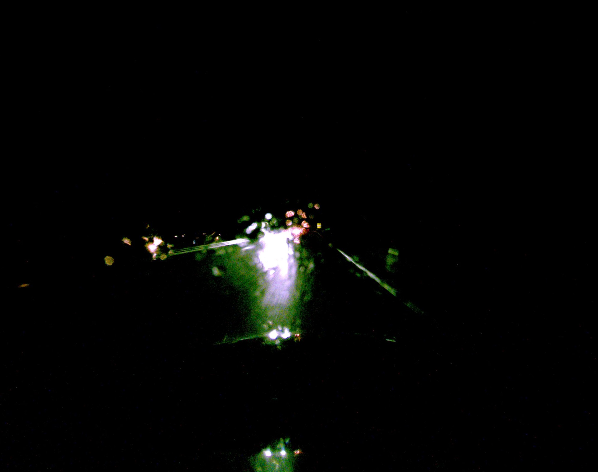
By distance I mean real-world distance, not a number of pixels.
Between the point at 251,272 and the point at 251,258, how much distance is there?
532cm

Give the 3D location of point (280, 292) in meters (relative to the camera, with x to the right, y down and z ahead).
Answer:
(-0.45, 1.37, 6.66)

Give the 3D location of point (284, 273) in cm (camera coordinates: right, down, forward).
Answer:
(-50, 128, 930)

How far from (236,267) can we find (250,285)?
3870 mm

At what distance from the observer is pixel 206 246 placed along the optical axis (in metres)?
16.0

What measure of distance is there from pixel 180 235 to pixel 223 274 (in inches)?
163

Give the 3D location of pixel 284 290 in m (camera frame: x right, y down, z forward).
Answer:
(-0.35, 1.35, 6.72)

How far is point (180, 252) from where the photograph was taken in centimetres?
1232

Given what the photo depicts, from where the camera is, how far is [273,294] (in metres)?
6.60

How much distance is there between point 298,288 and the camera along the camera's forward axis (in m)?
6.95

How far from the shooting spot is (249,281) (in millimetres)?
7944

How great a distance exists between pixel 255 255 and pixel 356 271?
26.9 feet

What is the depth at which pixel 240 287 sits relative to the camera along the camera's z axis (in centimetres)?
714

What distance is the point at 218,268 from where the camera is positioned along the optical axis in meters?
10.8

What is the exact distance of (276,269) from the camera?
1034 centimetres

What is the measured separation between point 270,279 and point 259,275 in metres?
0.94

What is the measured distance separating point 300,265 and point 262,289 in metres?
4.32

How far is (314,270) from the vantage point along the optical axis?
982 cm
